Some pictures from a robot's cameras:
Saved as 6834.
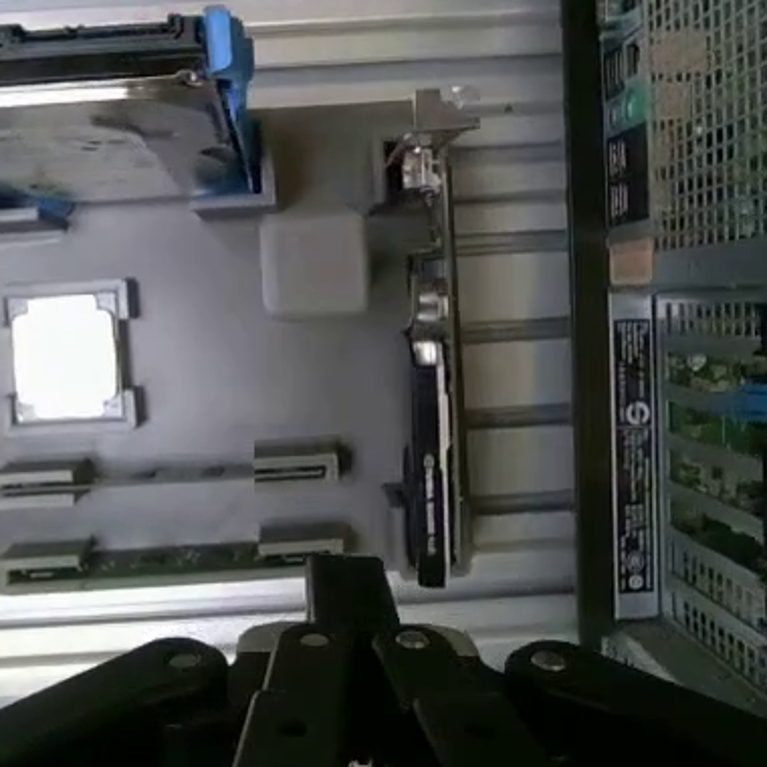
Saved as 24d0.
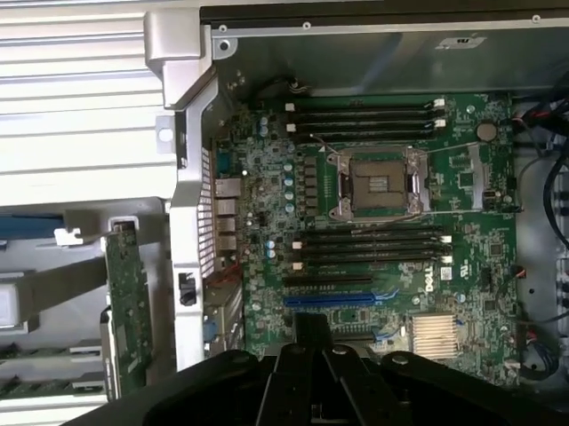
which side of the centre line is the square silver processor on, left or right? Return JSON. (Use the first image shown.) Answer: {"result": "left"}
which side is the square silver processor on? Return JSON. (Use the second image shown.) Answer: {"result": "right"}
